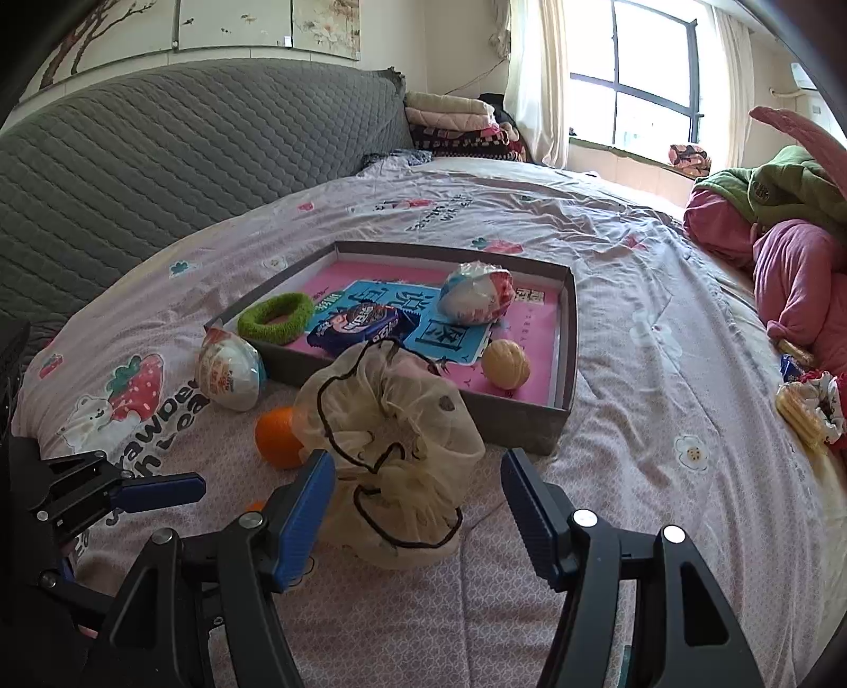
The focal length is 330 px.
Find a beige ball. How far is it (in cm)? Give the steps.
Pixel: (504, 359)
Edges: (487, 346), (524, 383)
Apparent size = √((524 - 487)² + (383 - 346)²) = 52 px
True size ≈ 3.3 cm
Depth = focal length × true size / apparent size = 330 × 3.3 / 52 = 20.9 cm
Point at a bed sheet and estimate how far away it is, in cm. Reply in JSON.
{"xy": [654, 445], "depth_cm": 17.6}
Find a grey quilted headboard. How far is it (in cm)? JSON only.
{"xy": [192, 154], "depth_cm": 55.0}
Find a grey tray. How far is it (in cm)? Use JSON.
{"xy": [504, 421], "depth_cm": 17.5}
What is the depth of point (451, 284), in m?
0.255
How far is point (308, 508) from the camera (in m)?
0.088
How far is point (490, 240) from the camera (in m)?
0.458
